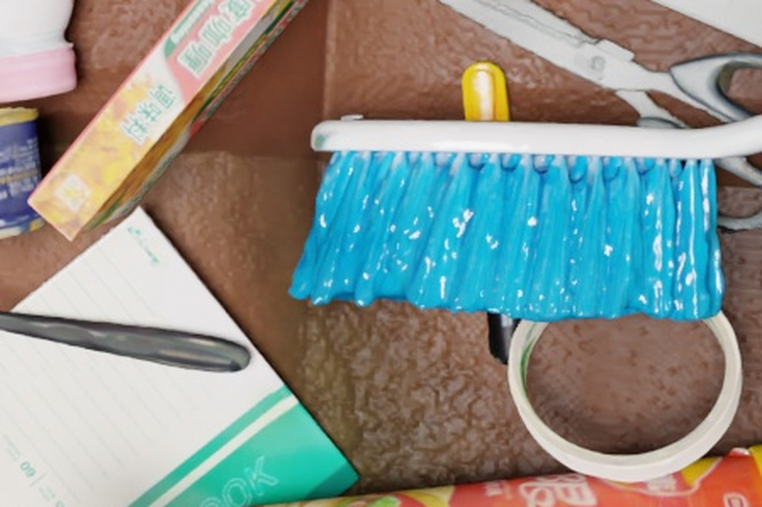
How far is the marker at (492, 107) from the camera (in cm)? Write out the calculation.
Opposite edges: (475, 62), (507, 360)
Physical size across the view ≈ 12.1 cm
Apparent size = √((507 − 475)² + (360 − 62)²) = 300 px
Focal length ≈ 1560 px
Depth = focal length × physical size / apparent size = 1560 × 12.1 / 300 = 62.9 cm
